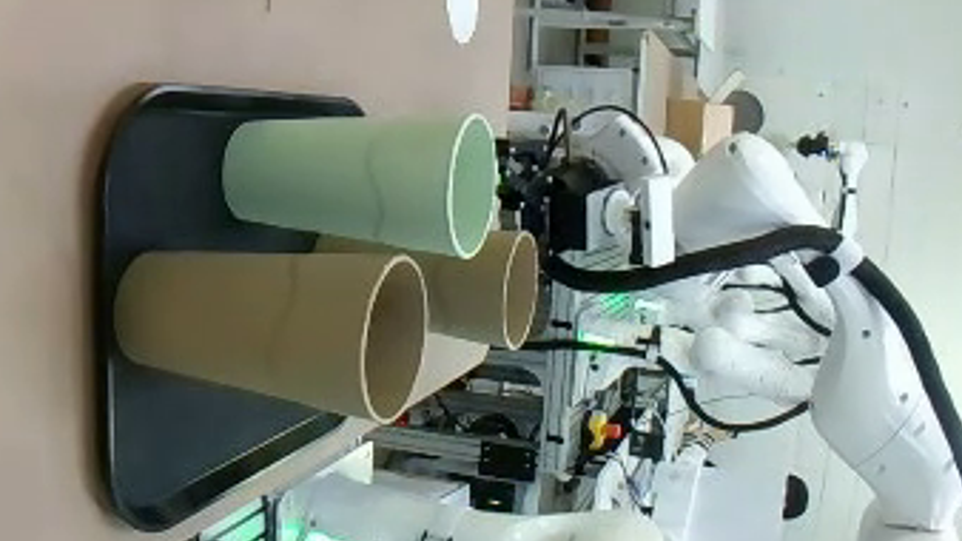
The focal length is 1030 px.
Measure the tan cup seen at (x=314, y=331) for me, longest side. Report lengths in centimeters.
17.0 cm.
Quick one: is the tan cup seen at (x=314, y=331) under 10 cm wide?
Yes.
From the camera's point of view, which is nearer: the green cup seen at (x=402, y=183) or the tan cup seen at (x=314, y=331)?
The tan cup.
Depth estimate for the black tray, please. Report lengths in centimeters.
64.1 cm.
